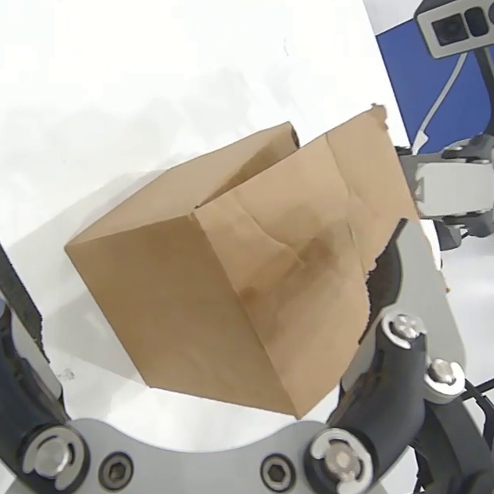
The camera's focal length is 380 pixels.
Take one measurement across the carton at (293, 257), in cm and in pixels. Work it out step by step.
Physical span ≈ 14.0 cm
Opposite edges: (129, 357), (406, 189)
Apparent span = √((406 − 129)² + (357 − 189)²) = 324 px
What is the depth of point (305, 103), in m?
0.36
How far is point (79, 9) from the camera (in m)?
0.20
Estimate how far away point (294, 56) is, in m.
0.36
